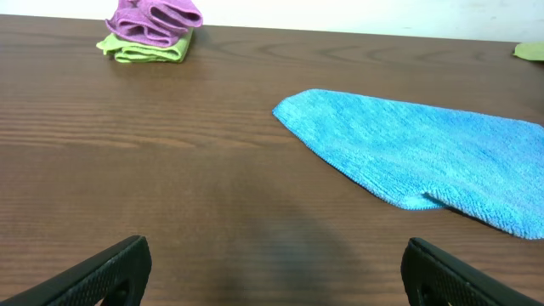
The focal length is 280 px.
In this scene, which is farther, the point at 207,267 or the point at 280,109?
the point at 280,109

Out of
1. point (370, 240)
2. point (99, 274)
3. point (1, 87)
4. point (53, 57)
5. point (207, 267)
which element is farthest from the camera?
point (53, 57)

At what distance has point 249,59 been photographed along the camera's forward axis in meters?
0.470

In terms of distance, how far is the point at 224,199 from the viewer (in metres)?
0.270

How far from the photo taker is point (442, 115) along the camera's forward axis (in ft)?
1.291

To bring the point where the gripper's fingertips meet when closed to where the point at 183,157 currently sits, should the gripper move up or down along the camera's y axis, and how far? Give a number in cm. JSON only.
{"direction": "up", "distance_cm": 2.9}

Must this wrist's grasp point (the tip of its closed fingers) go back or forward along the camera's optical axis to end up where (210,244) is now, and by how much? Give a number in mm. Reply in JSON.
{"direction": "forward", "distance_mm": 141}

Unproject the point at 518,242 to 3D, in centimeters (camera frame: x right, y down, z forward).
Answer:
(23.6, 8.6, 26.4)

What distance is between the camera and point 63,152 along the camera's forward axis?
291 millimetres

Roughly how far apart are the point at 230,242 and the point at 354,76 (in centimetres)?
34.9

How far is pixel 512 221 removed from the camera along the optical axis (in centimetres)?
27.8

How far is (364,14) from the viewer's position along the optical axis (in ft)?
1.924

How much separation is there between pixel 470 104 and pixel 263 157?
35.4 centimetres

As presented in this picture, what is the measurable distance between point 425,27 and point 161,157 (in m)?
0.631

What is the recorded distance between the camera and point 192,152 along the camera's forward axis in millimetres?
308

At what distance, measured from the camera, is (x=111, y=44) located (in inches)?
16.05

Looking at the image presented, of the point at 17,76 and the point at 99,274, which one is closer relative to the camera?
the point at 99,274

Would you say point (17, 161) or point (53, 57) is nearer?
point (17, 161)

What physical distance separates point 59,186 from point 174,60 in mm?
251

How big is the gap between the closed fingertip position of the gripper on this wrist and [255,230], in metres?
0.159

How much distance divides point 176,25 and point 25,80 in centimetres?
21.8

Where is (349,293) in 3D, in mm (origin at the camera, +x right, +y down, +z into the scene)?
(60, 111, 218)

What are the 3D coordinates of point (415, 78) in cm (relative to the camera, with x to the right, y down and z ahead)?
(24.5, -13.0, 47.5)

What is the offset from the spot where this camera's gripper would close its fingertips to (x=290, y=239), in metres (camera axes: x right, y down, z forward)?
(0.015, 0.043, 0.151)

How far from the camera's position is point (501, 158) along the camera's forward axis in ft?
1.134

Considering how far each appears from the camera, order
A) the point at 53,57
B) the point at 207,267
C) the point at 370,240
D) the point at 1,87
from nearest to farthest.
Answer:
1. the point at 207,267
2. the point at 370,240
3. the point at 1,87
4. the point at 53,57

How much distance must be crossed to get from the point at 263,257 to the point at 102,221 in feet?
0.477
